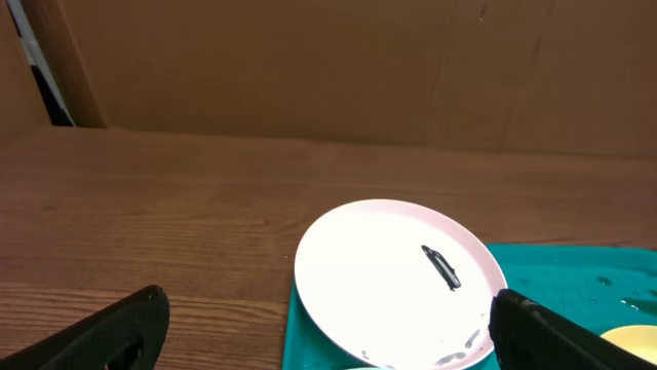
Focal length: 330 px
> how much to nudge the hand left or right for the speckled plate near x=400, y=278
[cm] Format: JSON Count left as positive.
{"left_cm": -6.8}
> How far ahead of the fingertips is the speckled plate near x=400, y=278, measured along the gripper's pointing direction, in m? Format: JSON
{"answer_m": 0.174}
